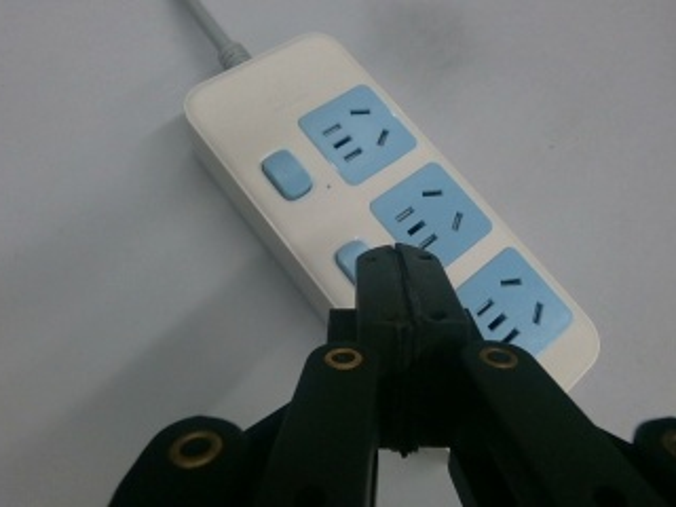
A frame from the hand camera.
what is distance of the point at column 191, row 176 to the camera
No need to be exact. Roughly 19 cm.
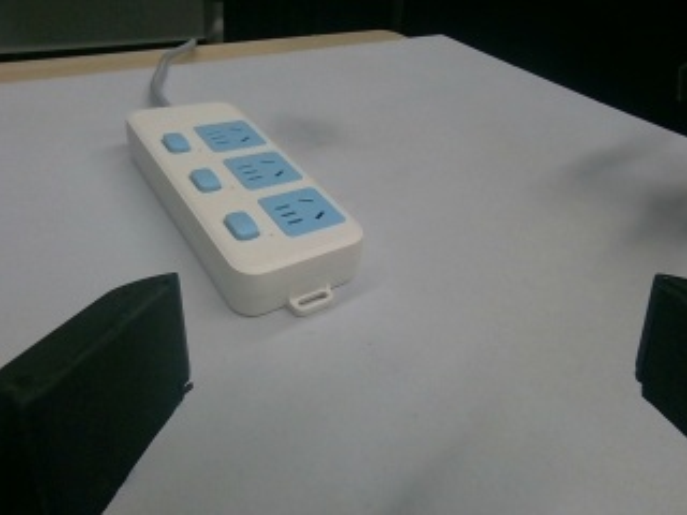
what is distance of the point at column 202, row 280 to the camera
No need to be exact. Roughly 23 cm.
